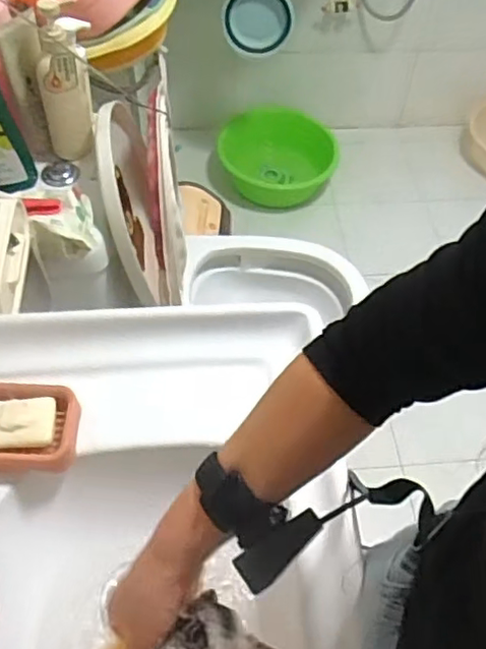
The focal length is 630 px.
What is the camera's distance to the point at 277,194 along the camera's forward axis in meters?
2.048

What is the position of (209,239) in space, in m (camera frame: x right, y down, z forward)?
(-0.074, -0.190, 1.407)

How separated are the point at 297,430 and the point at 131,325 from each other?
0.336 metres

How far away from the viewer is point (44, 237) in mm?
882

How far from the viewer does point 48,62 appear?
910 mm

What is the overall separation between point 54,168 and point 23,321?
1.370 ft

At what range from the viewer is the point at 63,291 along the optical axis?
985 millimetres

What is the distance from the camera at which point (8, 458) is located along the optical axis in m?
0.637

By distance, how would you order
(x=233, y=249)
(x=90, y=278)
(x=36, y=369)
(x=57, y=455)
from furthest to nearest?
(x=233, y=249) > (x=90, y=278) > (x=36, y=369) > (x=57, y=455)

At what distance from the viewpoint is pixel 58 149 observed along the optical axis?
107.1cm

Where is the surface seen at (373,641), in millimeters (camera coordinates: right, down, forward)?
(95, 230, 463)

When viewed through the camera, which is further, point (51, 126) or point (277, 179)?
point (277, 179)

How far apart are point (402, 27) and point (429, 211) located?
0.686 meters

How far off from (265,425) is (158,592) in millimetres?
151

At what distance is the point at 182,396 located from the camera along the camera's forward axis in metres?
0.722

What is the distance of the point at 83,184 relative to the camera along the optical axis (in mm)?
1020

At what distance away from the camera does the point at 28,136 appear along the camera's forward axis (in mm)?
1041

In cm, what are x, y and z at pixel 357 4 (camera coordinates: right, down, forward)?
(38.2, -106.7, 207.7)

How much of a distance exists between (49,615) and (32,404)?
21.9cm

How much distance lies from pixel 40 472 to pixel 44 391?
0.084 meters

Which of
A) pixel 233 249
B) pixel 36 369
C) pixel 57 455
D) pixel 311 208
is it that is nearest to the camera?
pixel 57 455

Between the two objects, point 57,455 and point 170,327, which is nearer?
point 57,455

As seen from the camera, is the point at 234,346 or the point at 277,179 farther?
the point at 277,179
